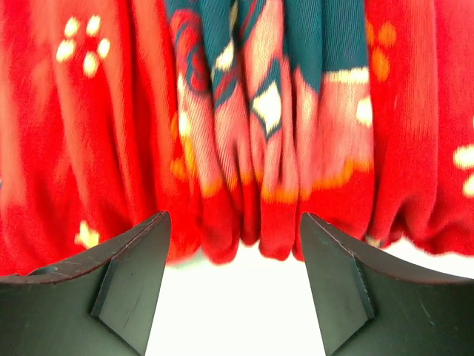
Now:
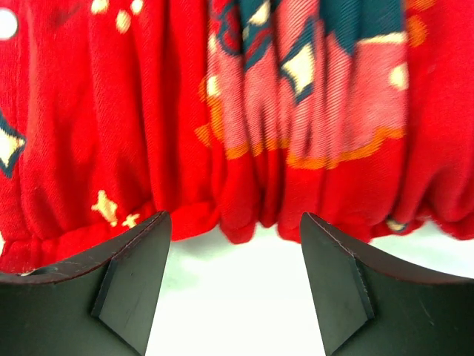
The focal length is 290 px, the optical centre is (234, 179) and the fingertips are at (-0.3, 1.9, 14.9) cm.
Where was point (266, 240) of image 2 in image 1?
[246, 263]
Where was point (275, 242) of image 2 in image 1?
[254, 264]
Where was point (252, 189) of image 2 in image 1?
[230, 216]
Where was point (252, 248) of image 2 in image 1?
[233, 270]
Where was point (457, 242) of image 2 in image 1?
[431, 258]
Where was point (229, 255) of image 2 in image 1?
[211, 277]
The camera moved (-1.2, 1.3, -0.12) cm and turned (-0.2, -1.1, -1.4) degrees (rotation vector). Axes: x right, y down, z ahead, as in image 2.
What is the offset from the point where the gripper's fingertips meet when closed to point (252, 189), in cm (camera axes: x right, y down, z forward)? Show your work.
Same point in image 1: (230, 216)
Lens distortion: small
Without the rotation = (230, 216) rotated by (0.2, 1.1, 1.4) degrees = (235, 215)
Parallax in y = 215 − 189 = 26 px
Pixels from centre = 215 − 179 = 36 px
Depth = (focal length × move down − pixels from centre × move ahead) ÷ parallax = (290 × 1.3 − 36 × (-0.12)) ÷ 26 = (377 − (-4.32)) ÷ 26 = 381.32 ÷ 26 = 14.7 cm
Right of the camera = (x − centre x) × depth ÷ focal length = (252 − 234) × 14.7 ÷ 290 = 0.9 cm
Down from the camera = (y − centre y) × depth ÷ focal length = (189 − 179) × 14.7 ÷ 290 = 0.5 cm
From the fingertips = (right, down, depth) − fingertips = (0.9, 0.5, 14.7) − (-0.3, 1.9, 14.9) = (1.2, -1.4, -0.2) cm
If I closed now, would that point be between the fingertips? maybe
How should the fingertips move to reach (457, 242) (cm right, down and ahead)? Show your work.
Same point in image 1: (431, 258)
Lens distortion: small
Without the rotation = (431, 258) rotated by (0.2, 1.1, 1.4) degrees = (437, 263)
Parallax in y = 263 − 242 = 21 px
Pixels from centre = 263 − 179 = 84 px
Depth = (focal length × move down − pixels from centre × move ahead) ÷ parallax = (290 × 1.3 − 84 × (-0.12)) ÷ 21 = (377 − (-10.08)) ÷ 21 = 387.08 ÷ 21 = 18.4 cm
Right of the camera ≈ 14.4 cm
Down from the camera ≈ 4.0 cm
From the fingertips = (right, down, depth) − fingertips = (14.4, 4.0, 18.4) − (-0.3, 1.9, 14.9) = (14.7, 2.1, 3.5) cm
If I closed now, would that point be between the fingertips? no
